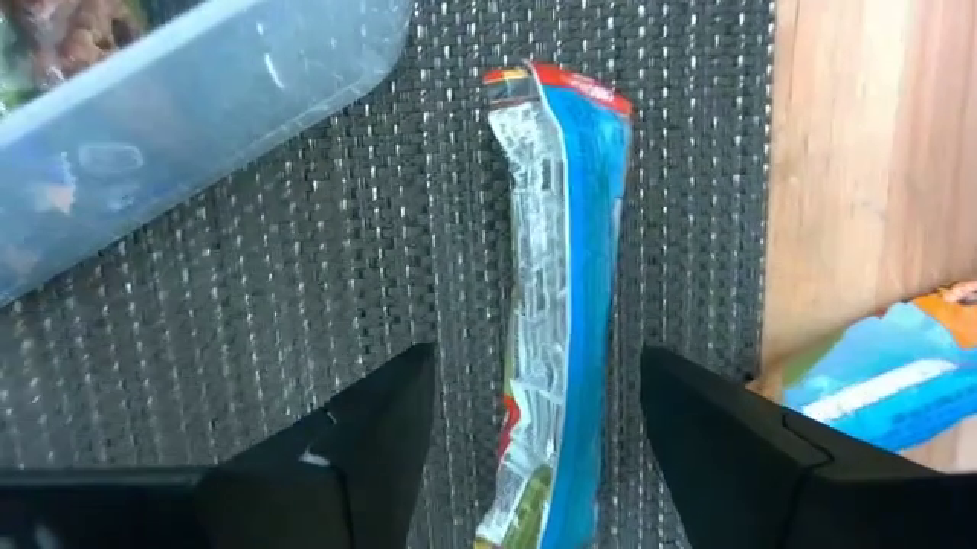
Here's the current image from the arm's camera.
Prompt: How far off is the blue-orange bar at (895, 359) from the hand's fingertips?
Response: 9.6 centimeters.

